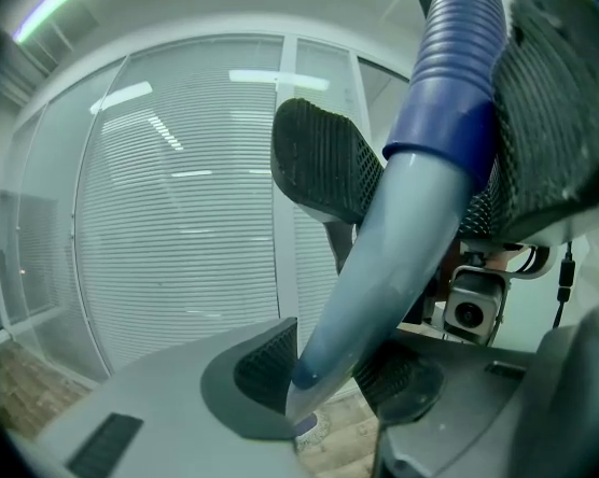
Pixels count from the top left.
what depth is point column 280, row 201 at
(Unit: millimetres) around 766 millimetres
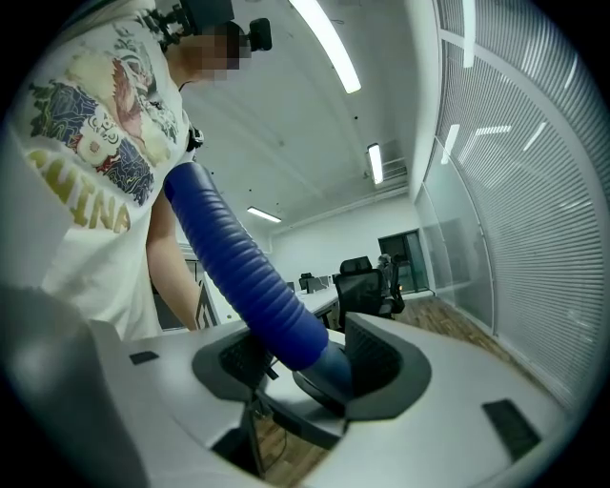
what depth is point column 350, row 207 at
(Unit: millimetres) around 4722 millimetres
